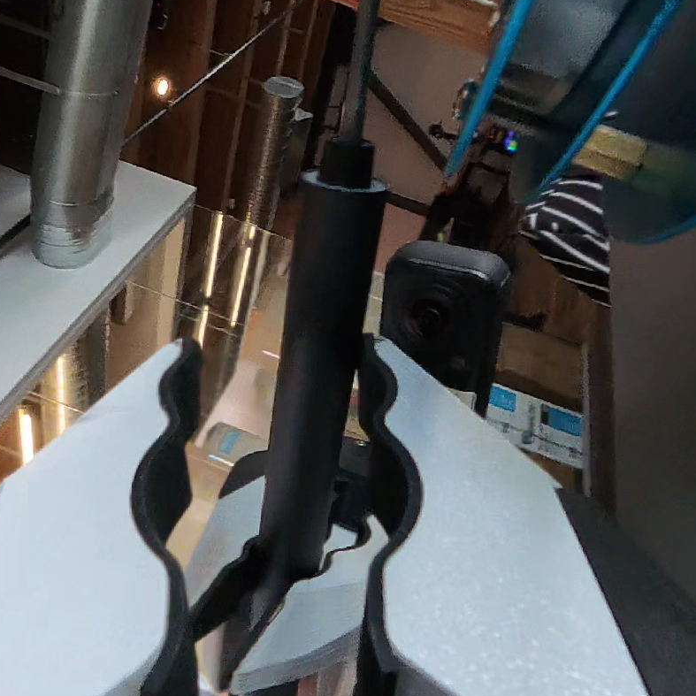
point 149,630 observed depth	7.1 cm
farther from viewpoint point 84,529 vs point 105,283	point 105,283
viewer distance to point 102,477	9.2 cm
